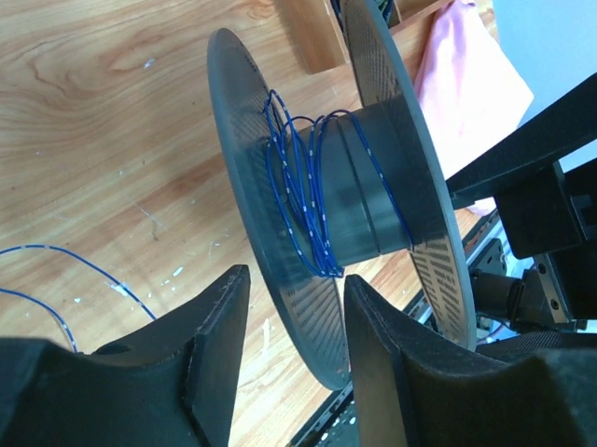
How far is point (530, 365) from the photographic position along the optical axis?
3.8 centimetres

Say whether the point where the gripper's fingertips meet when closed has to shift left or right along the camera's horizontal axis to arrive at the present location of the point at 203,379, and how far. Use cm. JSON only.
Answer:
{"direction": "left", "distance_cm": 1.9}

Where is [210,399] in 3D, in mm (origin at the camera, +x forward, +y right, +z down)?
(91, -20, 40)

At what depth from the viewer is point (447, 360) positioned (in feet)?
0.225

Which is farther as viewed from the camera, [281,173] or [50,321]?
[50,321]

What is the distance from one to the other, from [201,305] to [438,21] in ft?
1.579

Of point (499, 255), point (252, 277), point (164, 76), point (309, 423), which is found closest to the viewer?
point (164, 76)

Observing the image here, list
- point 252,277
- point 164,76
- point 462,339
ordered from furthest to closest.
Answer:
point 252,277, point 164,76, point 462,339

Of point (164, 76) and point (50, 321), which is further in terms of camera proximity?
point (164, 76)

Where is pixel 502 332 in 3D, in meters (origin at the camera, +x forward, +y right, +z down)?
(0.589, 0.300, 0.161)

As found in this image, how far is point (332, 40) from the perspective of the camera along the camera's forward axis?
1.100ft

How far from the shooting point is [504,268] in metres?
0.631

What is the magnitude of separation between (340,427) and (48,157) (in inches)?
15.00

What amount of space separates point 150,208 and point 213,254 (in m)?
0.063

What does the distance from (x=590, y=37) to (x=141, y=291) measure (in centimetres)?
70.6

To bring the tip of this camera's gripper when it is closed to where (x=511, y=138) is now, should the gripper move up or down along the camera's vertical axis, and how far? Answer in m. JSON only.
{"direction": "up", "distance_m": 0.058}

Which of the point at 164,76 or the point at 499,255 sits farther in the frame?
the point at 499,255

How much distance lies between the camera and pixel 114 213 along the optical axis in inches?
10.80

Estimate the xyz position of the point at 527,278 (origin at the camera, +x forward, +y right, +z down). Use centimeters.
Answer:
(51.1, 29.3, 7.1)

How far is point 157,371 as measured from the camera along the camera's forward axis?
0.057 m

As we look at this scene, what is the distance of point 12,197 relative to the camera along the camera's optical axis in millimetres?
238

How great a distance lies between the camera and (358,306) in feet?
0.365

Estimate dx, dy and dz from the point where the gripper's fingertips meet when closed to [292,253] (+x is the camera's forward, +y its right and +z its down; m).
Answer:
(0.019, -0.001, -0.007)

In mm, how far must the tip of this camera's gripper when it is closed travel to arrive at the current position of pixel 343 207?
52

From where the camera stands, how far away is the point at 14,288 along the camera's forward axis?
0.241 metres

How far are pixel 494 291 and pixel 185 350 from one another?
21.59 inches
